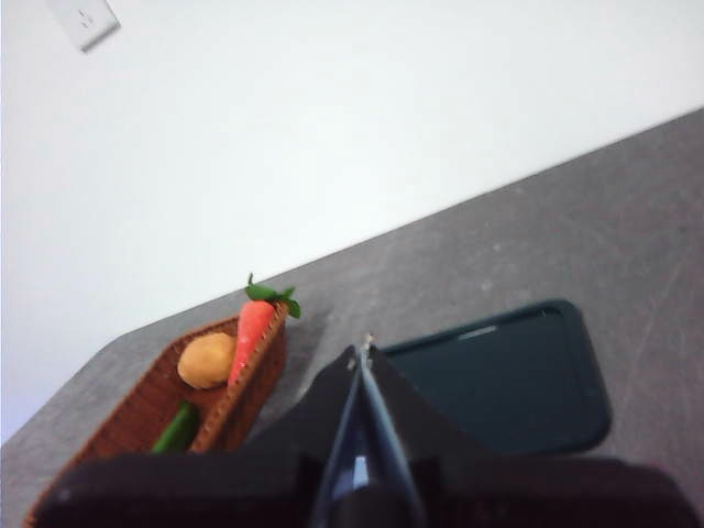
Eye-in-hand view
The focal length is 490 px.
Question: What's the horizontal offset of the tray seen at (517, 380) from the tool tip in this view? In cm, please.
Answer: Right: 12.3 centimeters

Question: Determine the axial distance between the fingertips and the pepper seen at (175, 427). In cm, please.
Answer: Around 30.7 centimeters

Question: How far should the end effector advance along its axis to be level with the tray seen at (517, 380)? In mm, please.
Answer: Around 227 millimeters

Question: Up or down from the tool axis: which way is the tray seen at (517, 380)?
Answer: Down

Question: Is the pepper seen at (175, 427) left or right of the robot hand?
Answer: Left

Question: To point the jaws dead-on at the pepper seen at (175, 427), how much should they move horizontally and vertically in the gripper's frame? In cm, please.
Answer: Left: 18.8 centimeters / down: 26.7 centimeters

